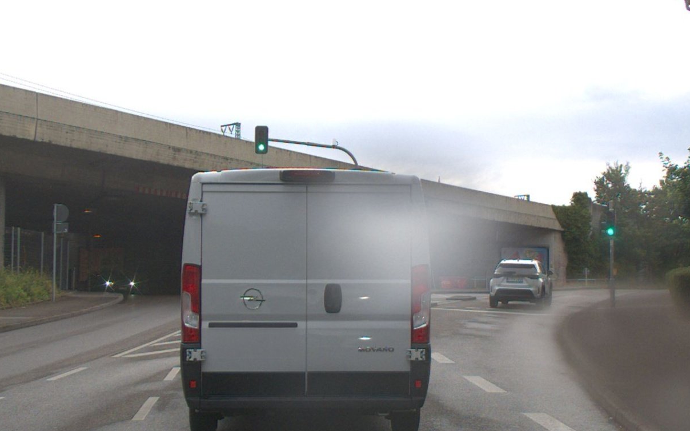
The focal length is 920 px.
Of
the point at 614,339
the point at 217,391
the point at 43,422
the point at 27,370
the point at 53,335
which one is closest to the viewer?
the point at 217,391

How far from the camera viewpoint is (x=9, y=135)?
3382 centimetres

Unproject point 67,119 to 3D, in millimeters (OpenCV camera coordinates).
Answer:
(-10743, -3568, 35797)

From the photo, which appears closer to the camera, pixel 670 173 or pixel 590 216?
pixel 670 173

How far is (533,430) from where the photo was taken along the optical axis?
8.35 metres

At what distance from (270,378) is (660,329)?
43.0 ft

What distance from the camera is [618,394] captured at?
32.8ft

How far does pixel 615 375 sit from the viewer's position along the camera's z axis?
11.5m

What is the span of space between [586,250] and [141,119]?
4655cm

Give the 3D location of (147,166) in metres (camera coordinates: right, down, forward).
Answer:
(-8.76, -2.06, 40.91)

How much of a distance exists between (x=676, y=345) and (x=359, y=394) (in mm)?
9649

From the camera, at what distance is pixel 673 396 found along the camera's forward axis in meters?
9.79

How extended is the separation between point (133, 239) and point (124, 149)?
36141 millimetres

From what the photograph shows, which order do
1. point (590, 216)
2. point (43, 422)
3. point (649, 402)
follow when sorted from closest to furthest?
point (43, 422)
point (649, 402)
point (590, 216)

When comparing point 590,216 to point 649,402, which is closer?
point 649,402

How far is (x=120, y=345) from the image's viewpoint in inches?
660

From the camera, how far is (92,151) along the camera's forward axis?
121 ft

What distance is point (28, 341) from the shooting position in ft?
58.4

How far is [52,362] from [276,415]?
7.16m

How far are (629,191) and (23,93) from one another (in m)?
58.4

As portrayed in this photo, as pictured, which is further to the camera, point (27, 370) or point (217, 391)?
point (27, 370)

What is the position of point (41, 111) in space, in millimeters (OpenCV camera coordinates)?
(-11474, -3764, 34904)

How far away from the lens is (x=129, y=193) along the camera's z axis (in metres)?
42.7
